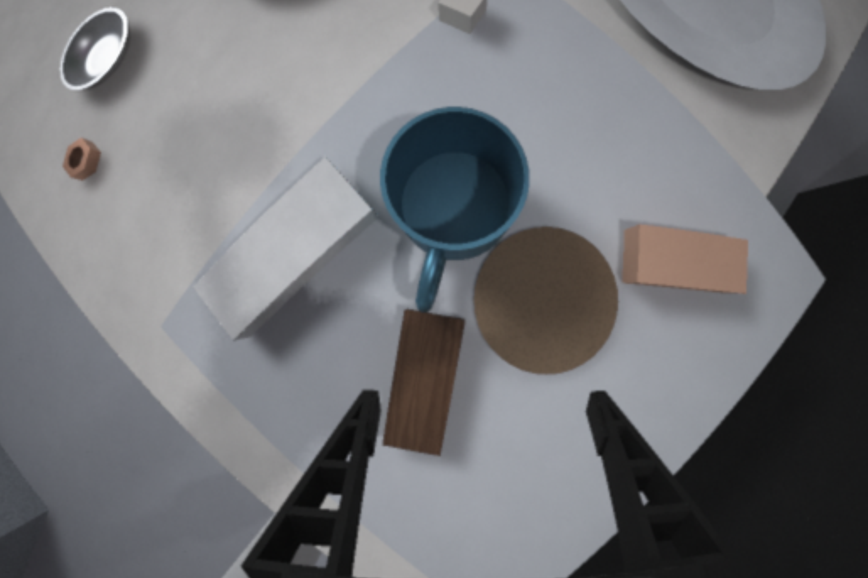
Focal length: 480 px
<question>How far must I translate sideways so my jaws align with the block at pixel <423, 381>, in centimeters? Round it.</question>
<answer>It's 3 centimeters to the left.</answer>
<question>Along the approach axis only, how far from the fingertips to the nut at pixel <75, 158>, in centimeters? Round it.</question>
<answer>Close to 24 centimeters.</answer>
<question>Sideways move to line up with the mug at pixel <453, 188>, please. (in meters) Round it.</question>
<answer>0.01 meters to the left, roughly.</answer>
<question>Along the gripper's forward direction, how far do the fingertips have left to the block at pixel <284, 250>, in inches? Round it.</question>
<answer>The block at pixel <284, 250>: 7 inches.</answer>
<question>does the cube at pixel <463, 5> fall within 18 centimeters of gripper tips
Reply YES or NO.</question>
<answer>NO</answer>
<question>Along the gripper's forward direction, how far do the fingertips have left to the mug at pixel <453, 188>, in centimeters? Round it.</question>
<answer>About 22 centimeters, forward only.</answer>
